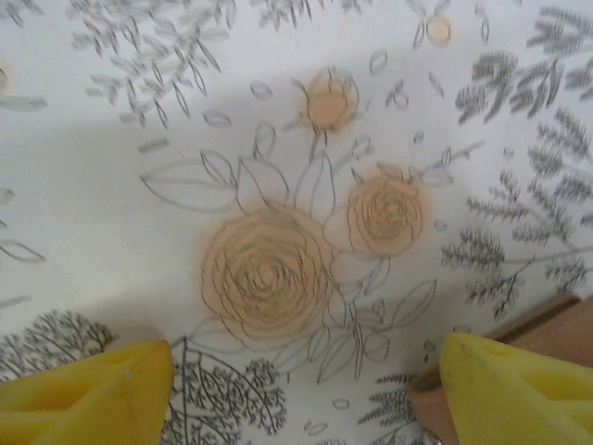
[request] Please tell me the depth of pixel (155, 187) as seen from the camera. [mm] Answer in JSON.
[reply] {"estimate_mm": 99}
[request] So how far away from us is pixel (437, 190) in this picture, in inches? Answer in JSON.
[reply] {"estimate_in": 4.7}
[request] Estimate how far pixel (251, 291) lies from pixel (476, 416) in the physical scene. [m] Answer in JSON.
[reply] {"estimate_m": 0.063}
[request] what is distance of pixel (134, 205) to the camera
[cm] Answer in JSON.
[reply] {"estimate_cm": 9.8}
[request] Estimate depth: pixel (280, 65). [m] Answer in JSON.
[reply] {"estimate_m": 0.108}
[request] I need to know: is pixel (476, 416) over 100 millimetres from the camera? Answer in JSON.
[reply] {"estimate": false}
